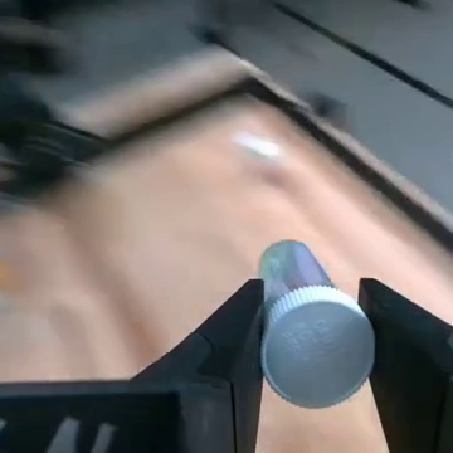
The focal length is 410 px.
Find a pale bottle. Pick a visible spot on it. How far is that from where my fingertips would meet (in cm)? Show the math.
Where the fingertips would meet: at (318, 295), depth ≈ 10.9 cm
Pale bottle: at (310, 330), depth ≈ 8.3 cm
Ahead = object depth - fingertip depth = 8.3 - 10.9 = -2.6 cm
Right of the fingertips ≈ -0.4 cm
Down from the fingertips ≈ 0.3 cm
Distance = sqrt(ahead^2 + right^2 + down^2) = sqrt((-2.6)^2 + (-0.4)^2 + 0.3^2) = 2.6 cm
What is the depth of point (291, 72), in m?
2.397
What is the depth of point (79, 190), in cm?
58.8
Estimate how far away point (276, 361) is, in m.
0.083
